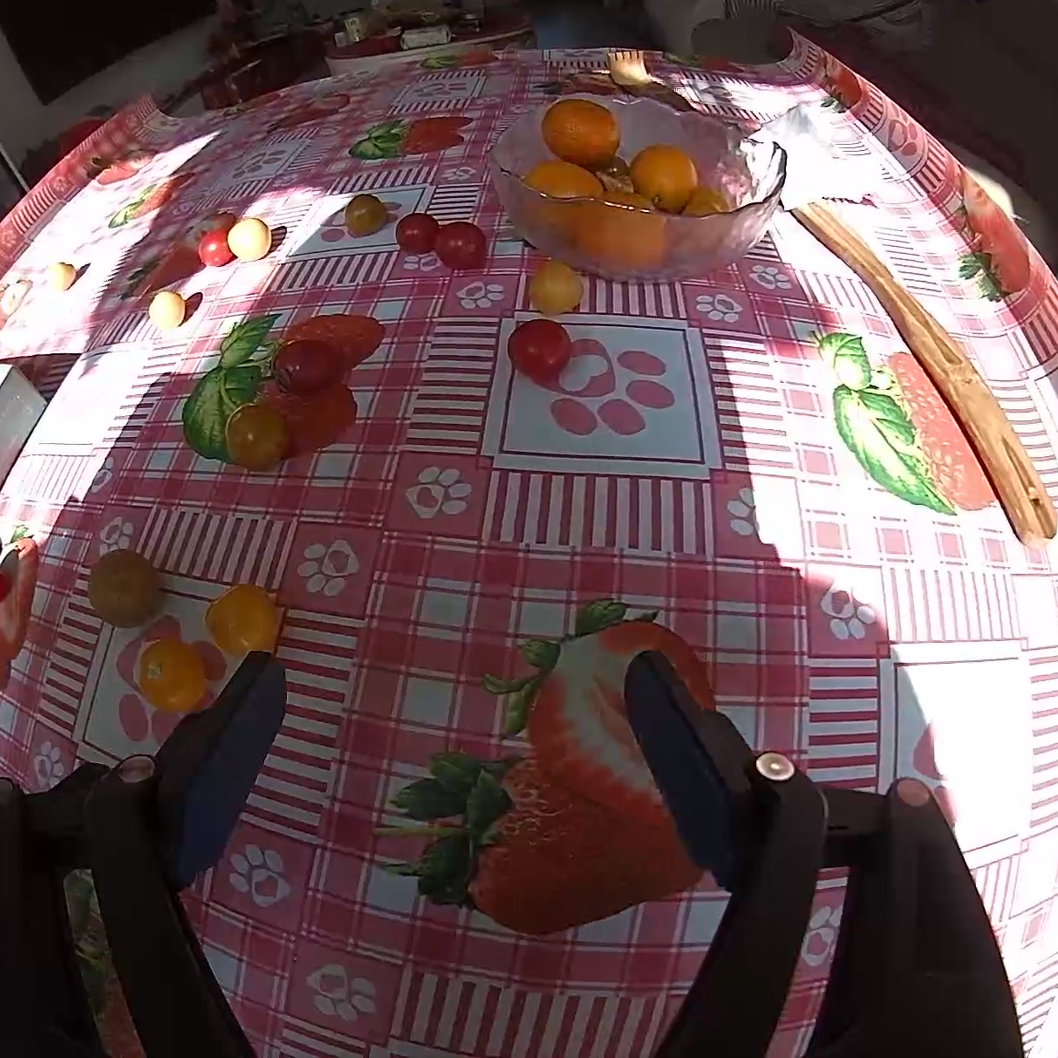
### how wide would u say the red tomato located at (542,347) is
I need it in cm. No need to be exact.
2 cm.

